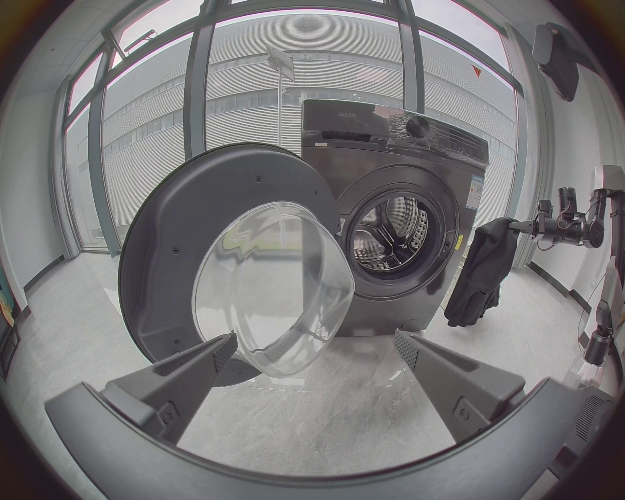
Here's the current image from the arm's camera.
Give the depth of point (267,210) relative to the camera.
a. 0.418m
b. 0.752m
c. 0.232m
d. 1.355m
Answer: c
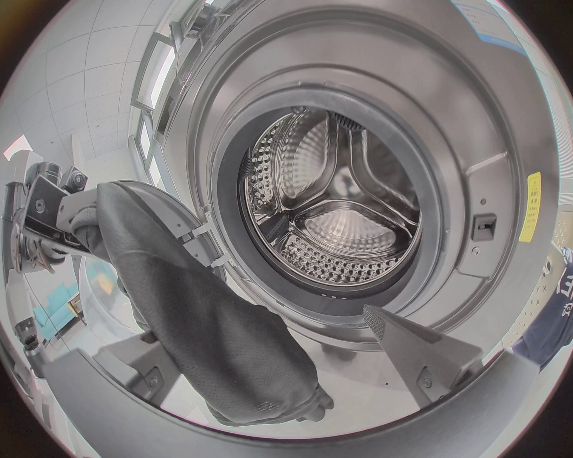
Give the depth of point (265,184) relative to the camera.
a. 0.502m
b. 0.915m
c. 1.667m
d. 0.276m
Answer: a
